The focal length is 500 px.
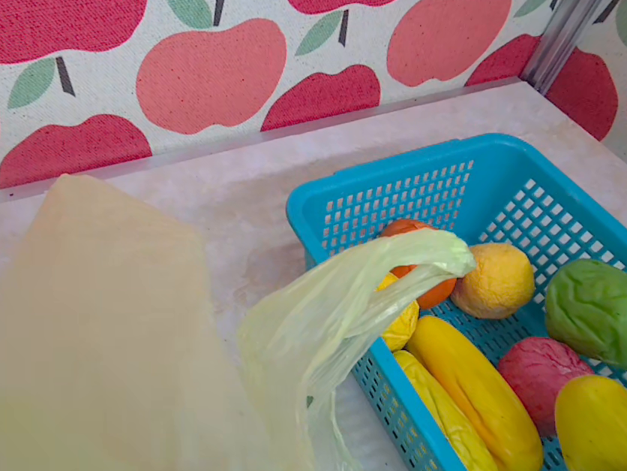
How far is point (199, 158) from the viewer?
2.016 ft

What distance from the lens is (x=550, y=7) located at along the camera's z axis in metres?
0.81

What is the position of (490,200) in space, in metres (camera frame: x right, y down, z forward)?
(0.168, -0.034, 0.569)

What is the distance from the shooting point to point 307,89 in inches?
26.24

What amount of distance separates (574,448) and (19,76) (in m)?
0.53

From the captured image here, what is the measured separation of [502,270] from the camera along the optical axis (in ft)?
1.64

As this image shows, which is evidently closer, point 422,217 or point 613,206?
point 422,217

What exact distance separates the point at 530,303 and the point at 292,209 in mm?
260

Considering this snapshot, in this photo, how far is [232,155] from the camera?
0.60 m

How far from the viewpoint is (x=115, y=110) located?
532 mm

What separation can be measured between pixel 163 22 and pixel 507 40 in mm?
525

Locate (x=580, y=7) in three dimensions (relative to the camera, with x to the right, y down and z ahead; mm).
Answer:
(346, -292, 797)

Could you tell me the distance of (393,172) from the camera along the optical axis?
48.4 centimetres

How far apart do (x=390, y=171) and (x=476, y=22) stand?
1.219ft

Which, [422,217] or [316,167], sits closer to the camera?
[422,217]

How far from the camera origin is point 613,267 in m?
0.46

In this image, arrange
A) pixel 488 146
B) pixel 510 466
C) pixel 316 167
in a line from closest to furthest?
pixel 510 466 → pixel 488 146 → pixel 316 167

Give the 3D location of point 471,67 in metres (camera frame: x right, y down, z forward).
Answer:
(0.215, -0.228, 0.811)

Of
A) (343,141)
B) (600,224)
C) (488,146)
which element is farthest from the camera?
(343,141)

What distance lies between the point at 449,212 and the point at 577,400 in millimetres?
244

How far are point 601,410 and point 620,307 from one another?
112 millimetres

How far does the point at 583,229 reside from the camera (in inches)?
20.11
